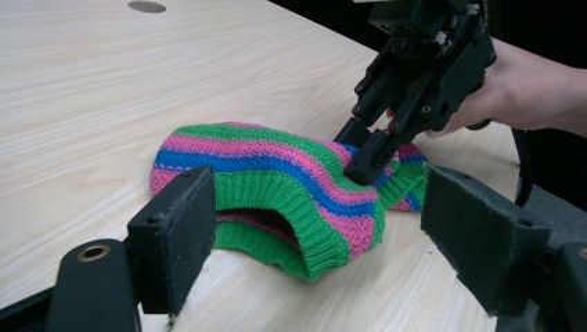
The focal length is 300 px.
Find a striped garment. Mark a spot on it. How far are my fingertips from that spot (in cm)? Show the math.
Where the fingertips would meet: pixel (319, 186), depth ≈ 11.4 cm
Striped garment: pixel (302, 217), depth ≈ 16.6 cm
Ahead = object depth - fingertip depth = 16.6 - 11.4 = 5.2 cm
Right of the fingertips ≈ -0.5 cm
Down from the fingertips ≈ 2.1 cm
Total distance = √(ahead² + right² + down²) = √(5.2² + (-0.5)² + 2.1²) = 5.6 cm
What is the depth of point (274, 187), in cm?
17.3
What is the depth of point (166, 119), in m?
0.255
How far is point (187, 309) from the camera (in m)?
0.151
